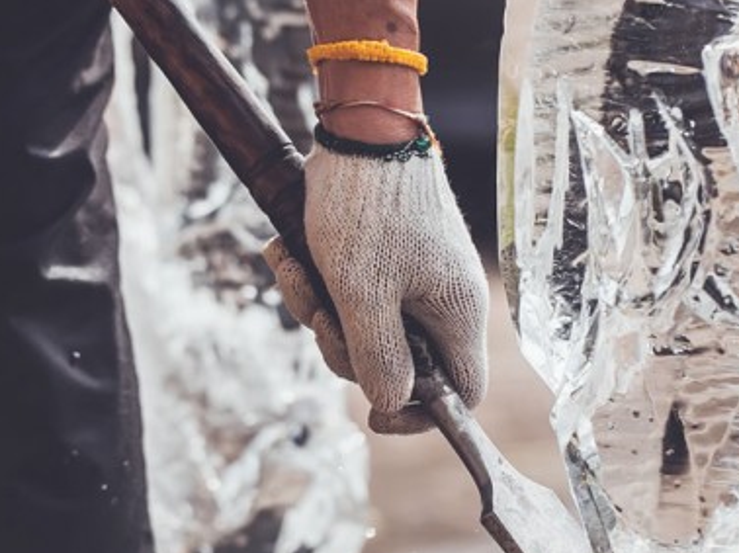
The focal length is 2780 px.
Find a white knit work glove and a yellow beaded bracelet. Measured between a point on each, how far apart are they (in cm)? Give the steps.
White knit work glove: at (388, 278), depth ≈ 144.9 cm
Yellow beaded bracelet: at (366, 55), depth ≈ 145.0 cm
Offset in the image plane ≈ 11.7 cm
Depth offset = 145.0 - 144.9 = 0.1 cm
Straight-line distance = sqrt(offset in the image plane^2 + depth offset^2) = sqrt(11.7^2 + 0.1^2) = 11.7 cm
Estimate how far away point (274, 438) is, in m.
2.145
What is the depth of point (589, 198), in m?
1.337
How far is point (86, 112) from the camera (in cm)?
165.2
